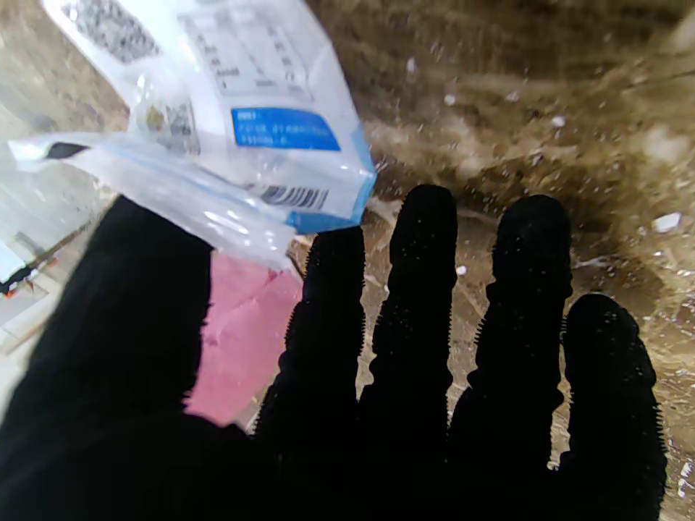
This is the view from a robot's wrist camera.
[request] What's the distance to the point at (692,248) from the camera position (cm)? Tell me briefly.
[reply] Maybe 9.3cm.
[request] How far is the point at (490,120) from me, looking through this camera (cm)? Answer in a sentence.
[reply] Its depth is about 9.7cm.
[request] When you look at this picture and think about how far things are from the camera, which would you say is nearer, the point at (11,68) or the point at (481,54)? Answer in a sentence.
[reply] The point at (481,54) is nearer the lens.
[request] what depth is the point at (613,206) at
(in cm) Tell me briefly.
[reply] About 9.6cm.
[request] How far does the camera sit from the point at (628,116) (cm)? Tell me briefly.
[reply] Close to 8.1cm.
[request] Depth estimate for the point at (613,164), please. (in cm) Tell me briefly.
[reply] About 8.9cm.
